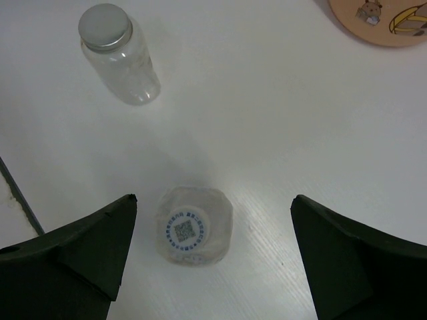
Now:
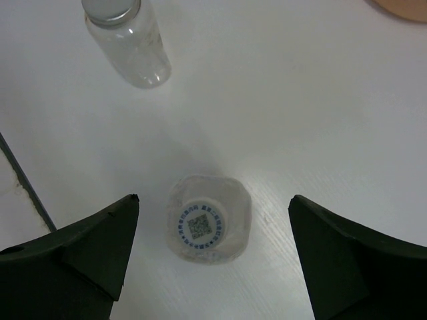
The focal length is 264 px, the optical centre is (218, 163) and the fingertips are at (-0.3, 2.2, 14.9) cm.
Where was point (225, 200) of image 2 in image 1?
[208, 208]
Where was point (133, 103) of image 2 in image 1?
[125, 118]
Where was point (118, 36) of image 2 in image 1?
[111, 59]
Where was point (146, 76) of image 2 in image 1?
[137, 93]
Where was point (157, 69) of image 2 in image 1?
[147, 87]
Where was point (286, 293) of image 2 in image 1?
[269, 297]
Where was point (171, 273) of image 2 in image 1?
[161, 279]
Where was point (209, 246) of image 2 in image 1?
[193, 248]
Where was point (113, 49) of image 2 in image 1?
[106, 71]
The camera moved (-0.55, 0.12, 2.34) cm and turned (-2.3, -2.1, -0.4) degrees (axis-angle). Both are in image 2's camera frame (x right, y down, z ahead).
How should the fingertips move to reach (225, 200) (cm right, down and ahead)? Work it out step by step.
Same point in image 1: (208, 208)
Lens distortion: small
Without the rotation = (208, 208) rotated by (2.3, 2.1, 0.4) degrees = (217, 197)
Shift in x = 217 - 225 = -8 px, too small to triangulate
Depth: about 19.3 cm
Right of the camera = (x - centre x) * depth / focal length = (225 - 218) * 19.3 / 264 = 0.5 cm
Down from the camera = (y - centre y) * depth / focal length = (200 - 163) * 19.3 / 264 = 2.7 cm
From the fingertips = (right, down, depth) - fingertips = (0.5, 2.7, 19.3) - (-0.3, 2.2, 14.9) = (0.8, 0.5, 4.4) cm
If I closed now, would that point be between the fingertips? no
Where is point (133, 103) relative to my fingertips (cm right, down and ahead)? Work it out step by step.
Same point in image 1: (125, 118)
Lens distortion: small
Without the rotation = (125, 118) rotated by (2.3, 2.1, 0.4) degrees = (135, 107)
Shift in y = 107 - 103 = 4 px, too small to triangulate
Depth: about 36.2 cm
Right of the camera = (x - centre x) * depth / focal length = (133 - 218) * 36.2 / 264 = -11.7 cm
Down from the camera = (y - centre y) * depth / focal length = (103 - 163) * 36.2 / 264 = -8.2 cm
From the fingertips = (right, down, depth) - fingertips = (-11.7, -8.2, 36.2) - (-0.3, 2.2, 14.9) = (-11.4, -10.4, 21.3) cm
If I closed now, would that point be between the fingertips? no
